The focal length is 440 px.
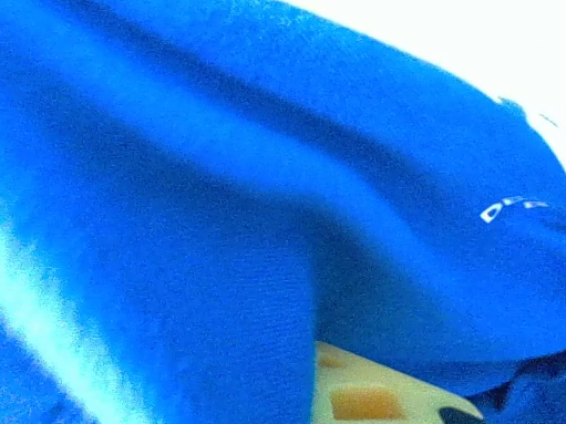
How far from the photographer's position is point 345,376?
0.241 feet

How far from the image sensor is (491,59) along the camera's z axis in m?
0.270

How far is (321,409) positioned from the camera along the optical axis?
0.064 m

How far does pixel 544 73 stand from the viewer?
25.9 cm

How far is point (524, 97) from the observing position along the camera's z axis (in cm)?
25.6

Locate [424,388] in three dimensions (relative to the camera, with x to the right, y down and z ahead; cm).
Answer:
(2.3, 2.8, 6.9)

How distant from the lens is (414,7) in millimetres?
297

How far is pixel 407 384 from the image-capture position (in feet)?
0.231

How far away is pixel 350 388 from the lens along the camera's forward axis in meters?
0.071
